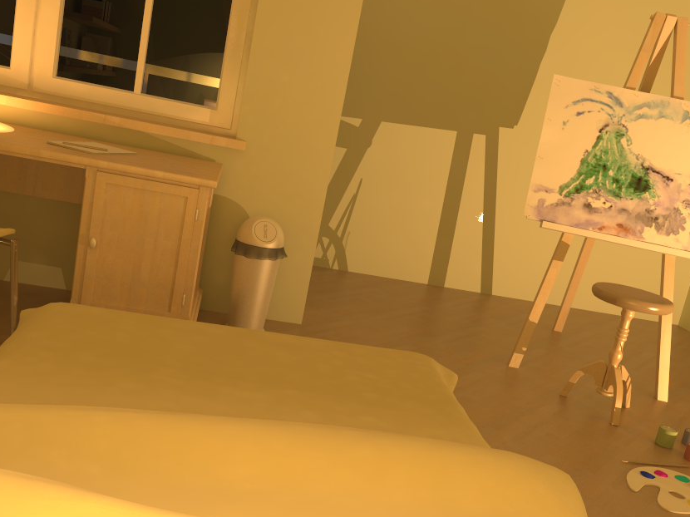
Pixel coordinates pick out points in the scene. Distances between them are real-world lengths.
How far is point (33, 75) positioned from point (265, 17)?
3.58 ft

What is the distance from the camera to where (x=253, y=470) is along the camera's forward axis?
4.17 ft

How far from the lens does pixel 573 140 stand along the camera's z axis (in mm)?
3598

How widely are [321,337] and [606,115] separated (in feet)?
5.77

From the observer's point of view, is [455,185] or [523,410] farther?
[455,185]

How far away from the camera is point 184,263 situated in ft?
9.32

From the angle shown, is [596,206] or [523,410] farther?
[596,206]

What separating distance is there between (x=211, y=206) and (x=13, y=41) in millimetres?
1124

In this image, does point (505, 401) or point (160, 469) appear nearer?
point (160, 469)

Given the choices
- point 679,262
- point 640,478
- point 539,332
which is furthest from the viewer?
point 679,262

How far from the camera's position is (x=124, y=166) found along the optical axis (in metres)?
2.72

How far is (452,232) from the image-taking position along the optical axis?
5.14 metres

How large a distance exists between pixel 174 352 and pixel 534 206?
230 centimetres

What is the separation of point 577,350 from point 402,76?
6.80 feet

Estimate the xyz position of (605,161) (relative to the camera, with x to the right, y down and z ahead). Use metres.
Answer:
(1.27, -0.47, 3.58)

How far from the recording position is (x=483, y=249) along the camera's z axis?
5.19 m

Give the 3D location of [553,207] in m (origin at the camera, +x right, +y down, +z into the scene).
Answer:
(1.02, -0.25, 3.59)

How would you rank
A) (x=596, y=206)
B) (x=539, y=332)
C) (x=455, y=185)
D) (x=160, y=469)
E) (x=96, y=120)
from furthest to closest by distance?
1. (x=455, y=185)
2. (x=539, y=332)
3. (x=596, y=206)
4. (x=96, y=120)
5. (x=160, y=469)

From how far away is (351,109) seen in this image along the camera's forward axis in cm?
486

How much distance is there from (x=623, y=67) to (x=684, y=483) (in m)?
3.26

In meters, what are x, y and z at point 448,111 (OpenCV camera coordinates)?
(0.69, -0.98, 4.95)

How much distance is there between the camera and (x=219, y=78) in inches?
139

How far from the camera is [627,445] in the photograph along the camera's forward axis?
2.92 m
